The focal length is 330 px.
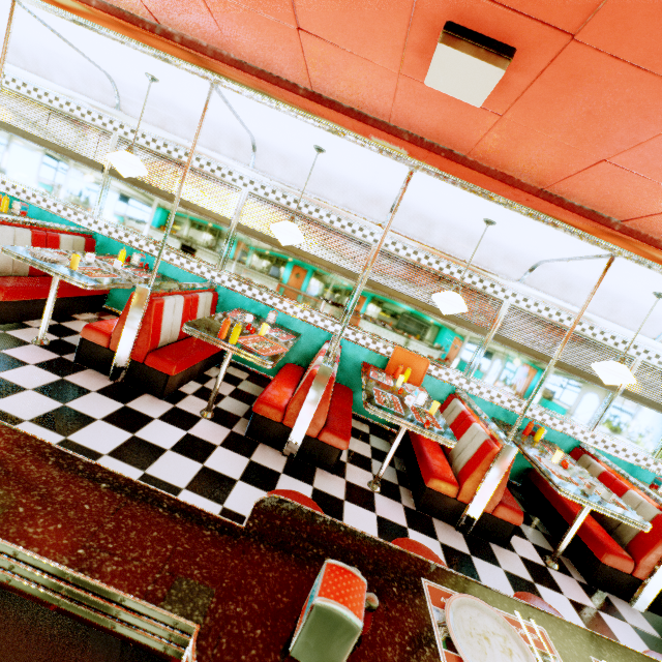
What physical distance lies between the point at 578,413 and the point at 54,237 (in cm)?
764

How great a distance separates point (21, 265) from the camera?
3.94 meters

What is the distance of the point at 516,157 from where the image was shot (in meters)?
2.36

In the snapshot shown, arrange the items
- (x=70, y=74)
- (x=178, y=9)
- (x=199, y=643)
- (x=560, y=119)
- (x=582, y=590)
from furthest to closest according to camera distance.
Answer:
(x=70, y=74) → (x=582, y=590) → (x=178, y=9) → (x=560, y=119) → (x=199, y=643)

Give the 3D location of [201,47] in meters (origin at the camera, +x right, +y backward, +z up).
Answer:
(-1.04, -2.66, 2.29)

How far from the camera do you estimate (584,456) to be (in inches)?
184

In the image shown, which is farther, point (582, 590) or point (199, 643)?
point (582, 590)

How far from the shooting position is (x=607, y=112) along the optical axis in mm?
1623

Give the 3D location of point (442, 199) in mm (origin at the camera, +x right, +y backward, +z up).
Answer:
(1184, -3523, 1404)

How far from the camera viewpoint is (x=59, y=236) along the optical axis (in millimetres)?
4352

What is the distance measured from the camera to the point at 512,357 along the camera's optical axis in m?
4.82

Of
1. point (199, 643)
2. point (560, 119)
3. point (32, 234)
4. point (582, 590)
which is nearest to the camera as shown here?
point (199, 643)

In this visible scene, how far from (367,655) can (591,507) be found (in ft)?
11.7

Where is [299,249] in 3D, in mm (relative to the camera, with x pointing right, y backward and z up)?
(-451, -4730, 1160)

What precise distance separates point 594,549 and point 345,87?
201 inches

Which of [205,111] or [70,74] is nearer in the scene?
[205,111]

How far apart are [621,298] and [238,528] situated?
17.2 feet

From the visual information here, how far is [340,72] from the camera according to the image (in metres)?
2.25

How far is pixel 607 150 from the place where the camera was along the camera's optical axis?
6.20 feet

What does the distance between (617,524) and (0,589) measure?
5.43 m

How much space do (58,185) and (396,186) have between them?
496 centimetres

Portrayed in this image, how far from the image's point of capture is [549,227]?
2.77m

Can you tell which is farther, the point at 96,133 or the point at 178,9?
the point at 96,133
